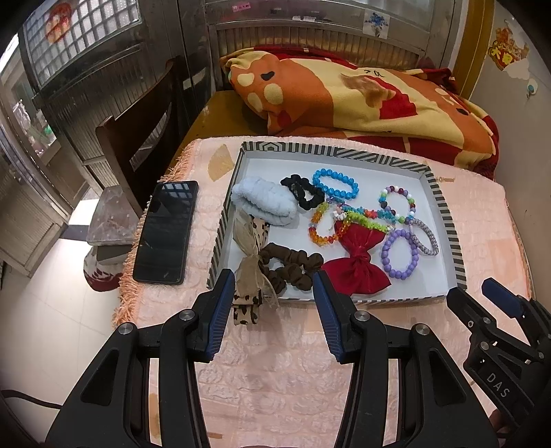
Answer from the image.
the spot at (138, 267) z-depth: 23.5 cm
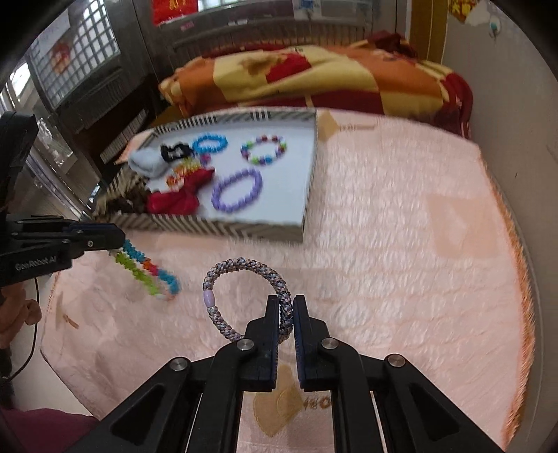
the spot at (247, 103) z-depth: 34.6 cm
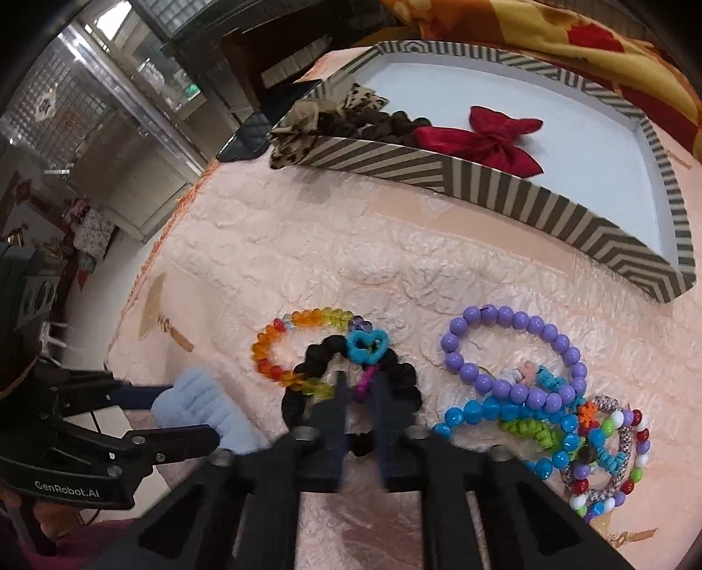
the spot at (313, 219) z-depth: 17.9 cm
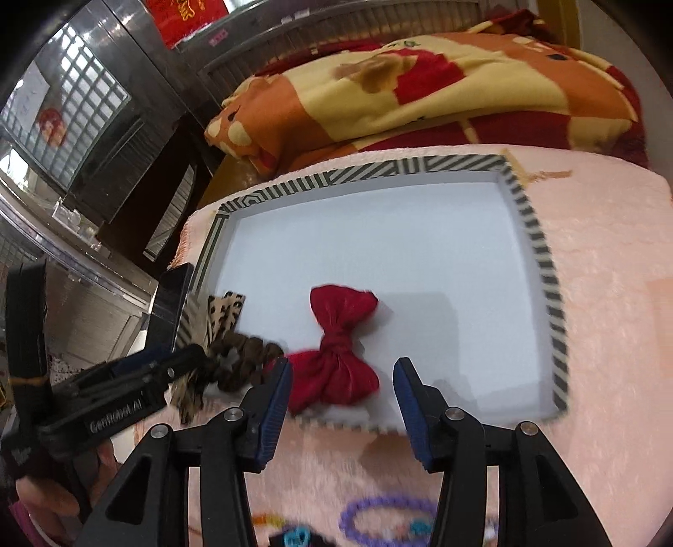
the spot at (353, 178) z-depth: 24.5 cm
